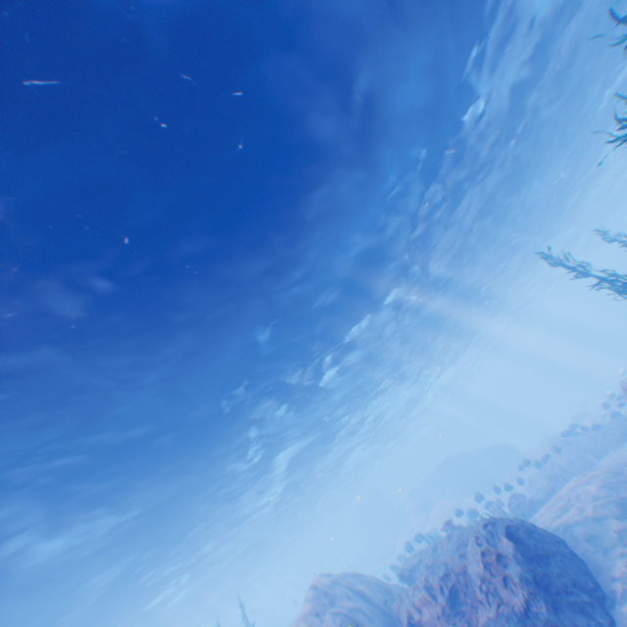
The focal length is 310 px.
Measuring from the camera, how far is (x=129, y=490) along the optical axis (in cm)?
1387

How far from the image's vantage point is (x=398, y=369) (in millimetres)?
26688

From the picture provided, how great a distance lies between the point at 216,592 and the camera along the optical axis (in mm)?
37062

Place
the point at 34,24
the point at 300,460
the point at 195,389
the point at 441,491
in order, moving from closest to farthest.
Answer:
the point at 34,24 < the point at 195,389 < the point at 300,460 < the point at 441,491

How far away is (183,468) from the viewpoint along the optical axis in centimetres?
1550

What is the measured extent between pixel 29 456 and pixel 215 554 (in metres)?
24.7

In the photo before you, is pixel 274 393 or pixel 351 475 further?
pixel 351 475

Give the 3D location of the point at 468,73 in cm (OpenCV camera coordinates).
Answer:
(537, -828, 1084)

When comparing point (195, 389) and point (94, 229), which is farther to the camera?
point (195, 389)

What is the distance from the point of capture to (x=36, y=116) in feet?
17.7

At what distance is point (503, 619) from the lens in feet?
23.7

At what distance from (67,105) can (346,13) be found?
251 inches

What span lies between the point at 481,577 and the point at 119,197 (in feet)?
41.5

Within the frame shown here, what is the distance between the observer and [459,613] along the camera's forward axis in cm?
859

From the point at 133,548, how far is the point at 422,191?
23.8 metres

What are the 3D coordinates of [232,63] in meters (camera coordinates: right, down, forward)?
(-1.71, -5.29, 6.62)

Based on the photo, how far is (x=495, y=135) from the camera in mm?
14070

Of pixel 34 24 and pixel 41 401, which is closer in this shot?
pixel 34 24

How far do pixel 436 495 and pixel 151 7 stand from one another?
48955 mm

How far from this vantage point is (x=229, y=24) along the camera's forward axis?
6.21 m

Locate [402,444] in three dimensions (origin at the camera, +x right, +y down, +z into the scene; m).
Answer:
(15.26, 22.52, 53.97)

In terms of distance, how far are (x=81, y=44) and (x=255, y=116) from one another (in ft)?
11.1

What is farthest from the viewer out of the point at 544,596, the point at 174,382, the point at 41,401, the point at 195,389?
the point at 195,389
